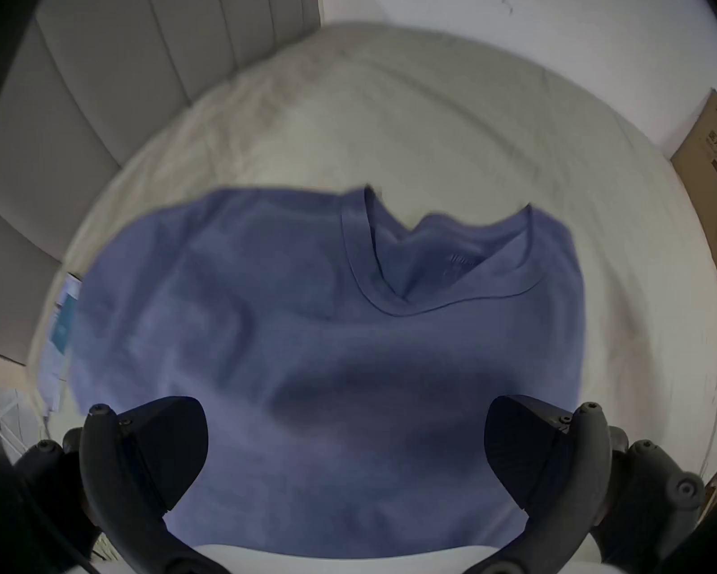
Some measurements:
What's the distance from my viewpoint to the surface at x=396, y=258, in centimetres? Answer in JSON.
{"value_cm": 17.1}

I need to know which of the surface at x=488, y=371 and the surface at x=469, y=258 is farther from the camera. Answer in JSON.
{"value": "surface at x=469, y=258"}

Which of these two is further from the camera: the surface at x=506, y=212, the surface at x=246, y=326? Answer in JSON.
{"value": "surface at x=506, y=212"}

